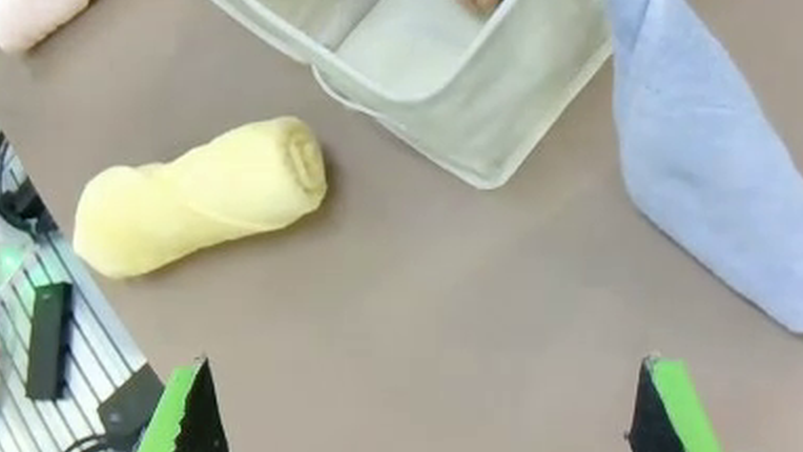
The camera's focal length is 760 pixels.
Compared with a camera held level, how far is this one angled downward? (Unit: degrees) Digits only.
59
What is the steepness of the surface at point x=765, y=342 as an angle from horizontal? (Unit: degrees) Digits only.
0
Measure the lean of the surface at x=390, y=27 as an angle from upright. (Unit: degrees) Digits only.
88
